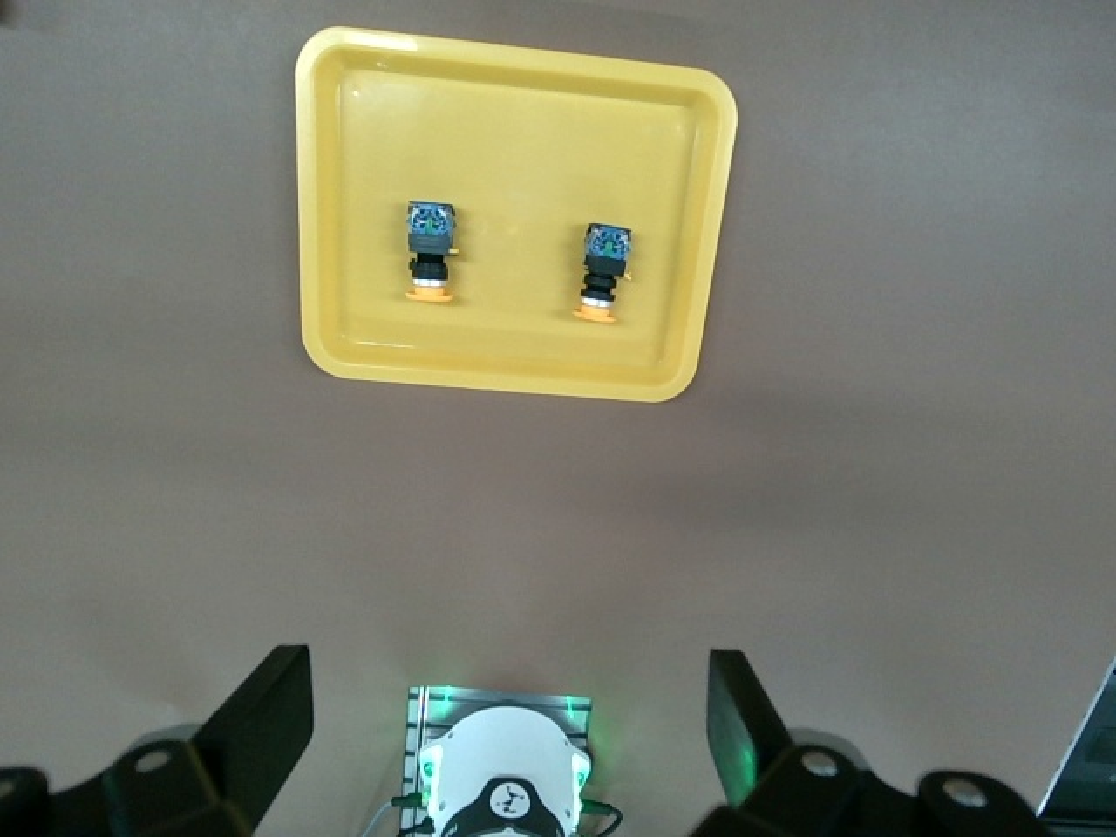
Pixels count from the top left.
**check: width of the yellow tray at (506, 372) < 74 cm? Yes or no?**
Yes

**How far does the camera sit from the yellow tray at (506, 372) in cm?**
58.1 cm

